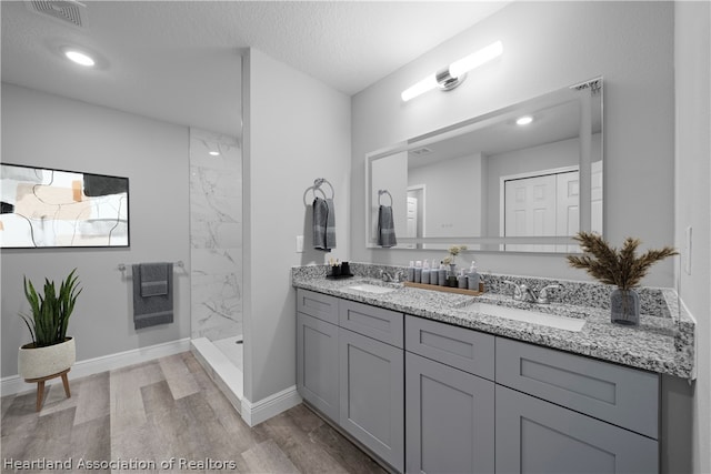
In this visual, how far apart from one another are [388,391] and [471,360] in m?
0.51

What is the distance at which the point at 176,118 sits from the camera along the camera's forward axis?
2.88 meters

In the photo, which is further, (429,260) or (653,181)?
(429,260)

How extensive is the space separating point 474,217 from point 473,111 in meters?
0.63

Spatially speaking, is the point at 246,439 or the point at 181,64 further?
the point at 181,64

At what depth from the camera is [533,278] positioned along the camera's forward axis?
1439mm

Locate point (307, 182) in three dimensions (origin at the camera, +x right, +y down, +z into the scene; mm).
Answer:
(-371, -418, 2170)

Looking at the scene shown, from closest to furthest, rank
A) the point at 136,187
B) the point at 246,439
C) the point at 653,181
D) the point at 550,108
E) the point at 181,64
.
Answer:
the point at 653,181 < the point at 550,108 < the point at 246,439 < the point at 181,64 < the point at 136,187

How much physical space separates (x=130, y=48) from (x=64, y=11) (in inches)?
13.4

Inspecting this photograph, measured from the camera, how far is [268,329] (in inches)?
76.4

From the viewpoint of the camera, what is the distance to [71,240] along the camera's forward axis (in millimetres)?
2424

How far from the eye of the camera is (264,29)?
5.62ft

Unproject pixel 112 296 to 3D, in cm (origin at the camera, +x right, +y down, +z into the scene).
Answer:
(-226, 56, 263)

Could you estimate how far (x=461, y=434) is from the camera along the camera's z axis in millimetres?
1108

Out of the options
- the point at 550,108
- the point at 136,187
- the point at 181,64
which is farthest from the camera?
the point at 136,187

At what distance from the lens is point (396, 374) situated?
135 centimetres

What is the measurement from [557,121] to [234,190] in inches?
125

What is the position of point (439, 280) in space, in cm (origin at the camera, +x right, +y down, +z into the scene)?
(51, 27, 173)

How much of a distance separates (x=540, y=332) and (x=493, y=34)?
1628 mm

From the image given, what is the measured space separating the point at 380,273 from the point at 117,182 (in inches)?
102

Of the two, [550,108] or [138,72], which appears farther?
[138,72]

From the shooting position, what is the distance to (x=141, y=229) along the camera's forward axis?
2777 millimetres

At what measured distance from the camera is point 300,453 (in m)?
1.58
